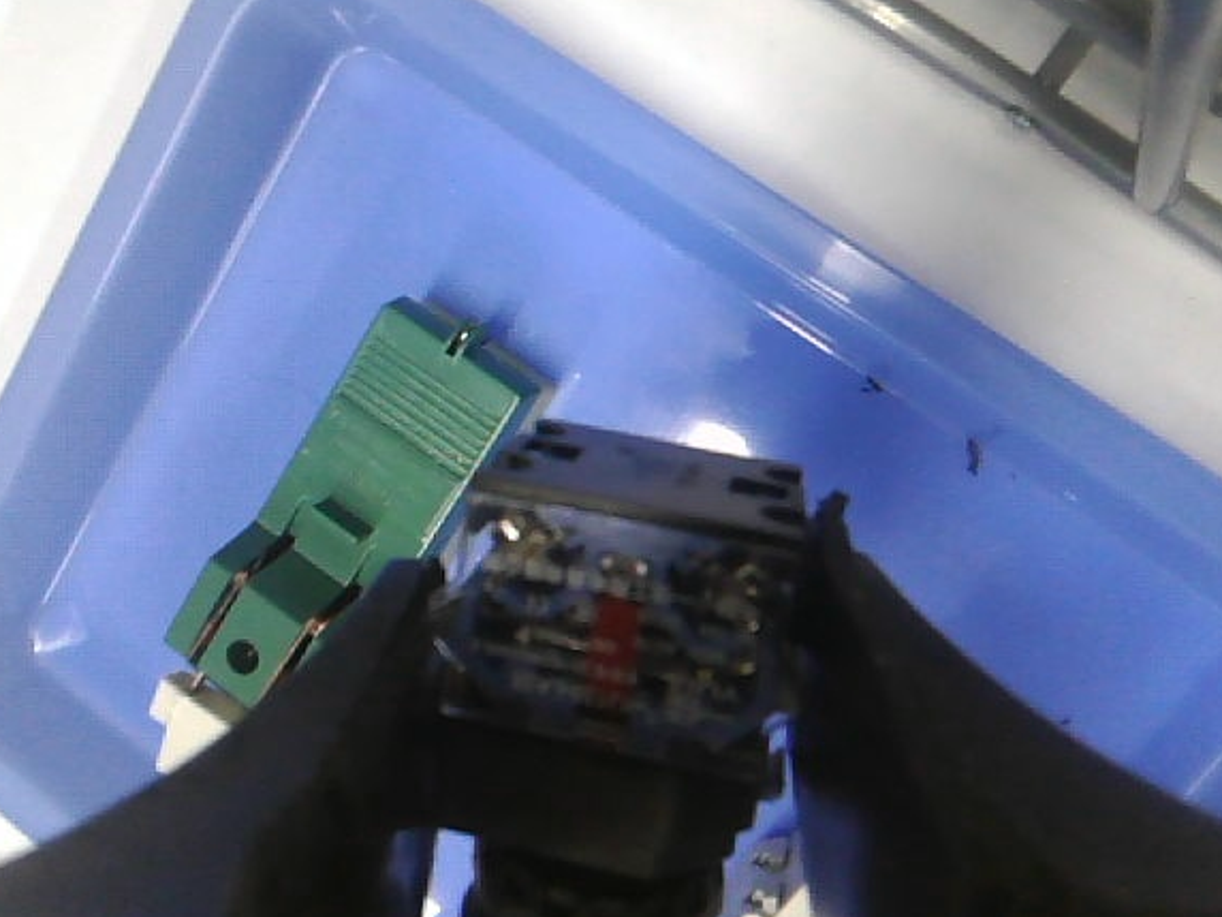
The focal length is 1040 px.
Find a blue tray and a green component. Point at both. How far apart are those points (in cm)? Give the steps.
Blue tray: at (351, 144), depth ~ 28.0 cm
Green component: at (428, 400), depth ~ 25.4 cm
Gap in the image plane ~ 7.3 cm
Depth gap = 28.0 - 25.4 = 2.6 cm
Straight-line distance = sqrt(gap in the image plane**2 + depth gap**2) = sqrt(7.3**2 + 2.6**2) = 7.7 cm
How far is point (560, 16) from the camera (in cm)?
26.7
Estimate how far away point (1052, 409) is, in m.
0.22
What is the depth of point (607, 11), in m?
0.26
